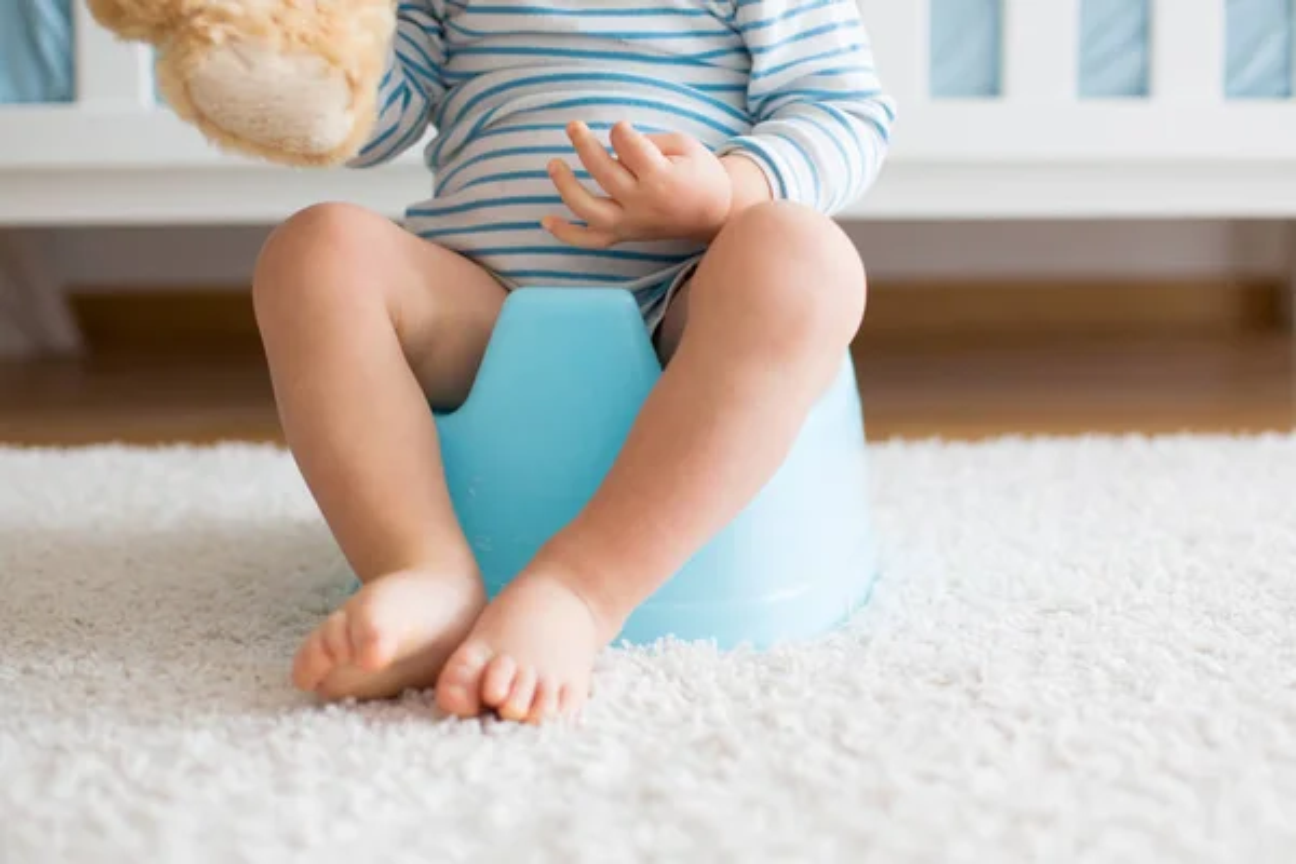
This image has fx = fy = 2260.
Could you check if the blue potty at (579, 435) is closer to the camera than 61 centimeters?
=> no
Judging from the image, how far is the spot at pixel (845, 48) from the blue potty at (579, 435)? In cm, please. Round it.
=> 30 centimeters
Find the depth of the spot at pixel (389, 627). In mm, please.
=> Roughly 1063 millimeters.
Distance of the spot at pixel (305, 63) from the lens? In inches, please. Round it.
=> Around 46 inches.
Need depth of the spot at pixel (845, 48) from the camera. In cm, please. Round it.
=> Roughly 134 centimeters from the viewpoint.
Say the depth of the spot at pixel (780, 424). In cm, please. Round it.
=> Estimated at 115 centimeters.
